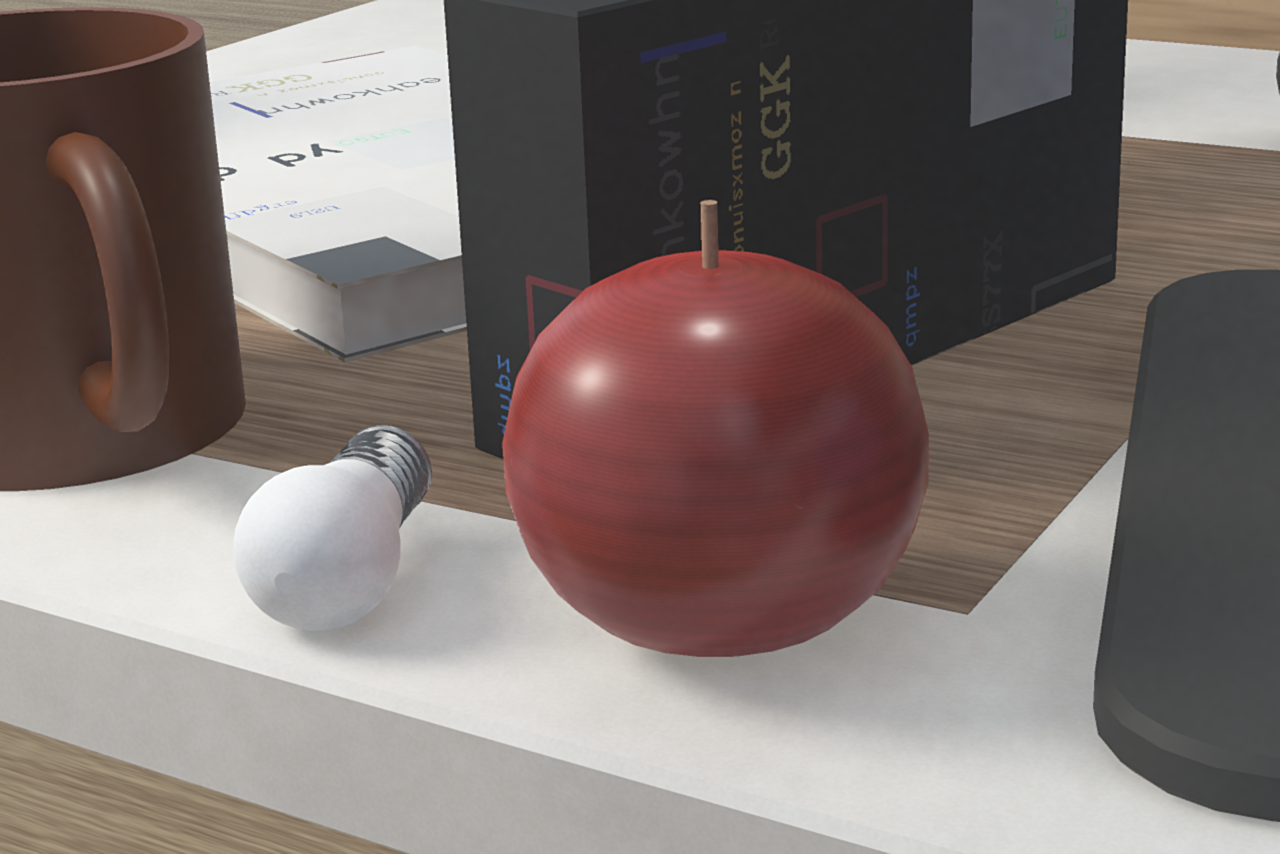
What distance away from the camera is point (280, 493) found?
35.3 cm

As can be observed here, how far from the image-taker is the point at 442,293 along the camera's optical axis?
49.6cm

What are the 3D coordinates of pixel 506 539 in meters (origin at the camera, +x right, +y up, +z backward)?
(-0.024, -0.020, -0.395)

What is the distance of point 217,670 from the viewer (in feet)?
1.182

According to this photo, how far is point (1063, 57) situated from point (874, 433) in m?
0.186

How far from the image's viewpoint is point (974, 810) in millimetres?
305

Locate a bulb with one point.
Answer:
(331, 531)

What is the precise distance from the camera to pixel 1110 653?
32.5 cm

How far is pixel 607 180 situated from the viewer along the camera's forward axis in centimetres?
39.0

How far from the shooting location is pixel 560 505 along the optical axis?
1.067 ft

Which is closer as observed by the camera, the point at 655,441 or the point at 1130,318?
the point at 655,441

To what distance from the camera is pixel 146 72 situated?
1.342 ft

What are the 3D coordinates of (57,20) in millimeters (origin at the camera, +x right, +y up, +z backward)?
(-123, 86, -461)

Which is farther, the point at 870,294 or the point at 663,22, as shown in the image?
the point at 870,294

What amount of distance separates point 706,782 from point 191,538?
0.423 ft

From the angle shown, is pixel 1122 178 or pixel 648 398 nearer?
pixel 648 398

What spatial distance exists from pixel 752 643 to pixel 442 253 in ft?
0.621

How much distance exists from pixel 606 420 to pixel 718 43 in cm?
10.9
